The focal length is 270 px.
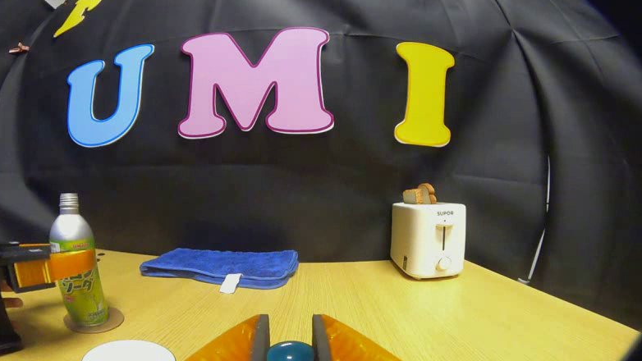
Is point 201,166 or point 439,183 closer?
point 201,166

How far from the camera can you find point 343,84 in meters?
0.615

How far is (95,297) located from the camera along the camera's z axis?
0.213 meters

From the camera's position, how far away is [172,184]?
61.9 centimetres

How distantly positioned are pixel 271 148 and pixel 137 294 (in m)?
0.479

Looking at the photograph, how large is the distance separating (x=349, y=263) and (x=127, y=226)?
66.3cm

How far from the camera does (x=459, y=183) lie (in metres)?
0.647

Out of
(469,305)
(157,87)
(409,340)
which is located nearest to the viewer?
(409,340)

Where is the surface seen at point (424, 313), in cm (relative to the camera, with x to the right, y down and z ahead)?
(16.6, 22.4, 33.6)

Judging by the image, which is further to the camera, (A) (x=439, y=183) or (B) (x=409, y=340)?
(A) (x=439, y=183)

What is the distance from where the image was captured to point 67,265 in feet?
0.609

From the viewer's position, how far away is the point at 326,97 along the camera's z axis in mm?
618

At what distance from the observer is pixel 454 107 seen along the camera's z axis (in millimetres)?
618

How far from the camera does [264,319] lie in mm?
127

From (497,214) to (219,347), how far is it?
747 millimetres

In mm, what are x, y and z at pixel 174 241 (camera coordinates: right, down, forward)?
(-415, 193, 647)

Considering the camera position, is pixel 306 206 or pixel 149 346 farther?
pixel 306 206

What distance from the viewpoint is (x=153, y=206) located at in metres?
0.621

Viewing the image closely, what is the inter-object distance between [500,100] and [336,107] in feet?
1.591

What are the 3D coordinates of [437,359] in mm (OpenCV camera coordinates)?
(140, 216, 205)

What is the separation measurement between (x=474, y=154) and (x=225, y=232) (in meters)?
0.713

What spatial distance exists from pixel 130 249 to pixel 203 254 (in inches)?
10.79

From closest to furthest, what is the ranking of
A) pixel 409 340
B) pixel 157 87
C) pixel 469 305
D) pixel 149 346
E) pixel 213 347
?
pixel 213 347 < pixel 149 346 < pixel 409 340 < pixel 469 305 < pixel 157 87
